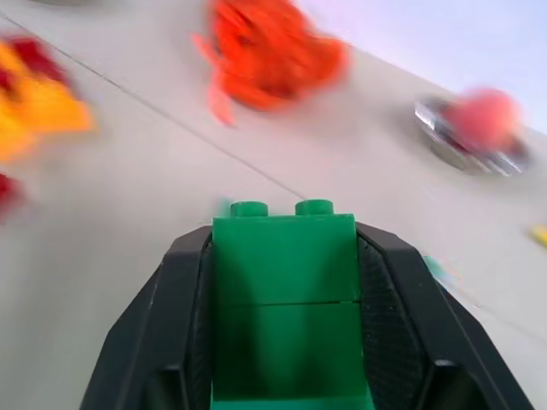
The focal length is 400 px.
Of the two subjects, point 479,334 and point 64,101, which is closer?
point 479,334

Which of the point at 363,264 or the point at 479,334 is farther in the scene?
the point at 363,264

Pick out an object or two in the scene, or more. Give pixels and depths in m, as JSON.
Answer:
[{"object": "green block", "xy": [288, 267], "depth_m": 0.086}]

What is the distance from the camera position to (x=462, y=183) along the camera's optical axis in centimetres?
44.7

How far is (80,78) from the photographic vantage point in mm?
399

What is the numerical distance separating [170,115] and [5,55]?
0.154 metres

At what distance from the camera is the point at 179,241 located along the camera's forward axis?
0.087 m

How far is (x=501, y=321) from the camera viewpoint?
32.1cm

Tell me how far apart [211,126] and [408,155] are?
0.226 metres

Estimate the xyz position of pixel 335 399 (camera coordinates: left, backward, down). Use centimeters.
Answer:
(-1.3, -8.6, 4.2)

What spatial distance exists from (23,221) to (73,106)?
11.8 cm

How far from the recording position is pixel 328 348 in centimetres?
8.4

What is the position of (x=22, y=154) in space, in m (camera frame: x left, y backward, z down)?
(0.195, -0.306, -0.039)

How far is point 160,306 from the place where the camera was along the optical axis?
63 millimetres

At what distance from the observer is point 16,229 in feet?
0.852

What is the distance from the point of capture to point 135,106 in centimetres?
39.1

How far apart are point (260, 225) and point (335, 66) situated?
0.413 metres

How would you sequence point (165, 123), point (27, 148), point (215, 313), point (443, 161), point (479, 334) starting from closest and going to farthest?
point (479, 334), point (215, 313), point (27, 148), point (165, 123), point (443, 161)
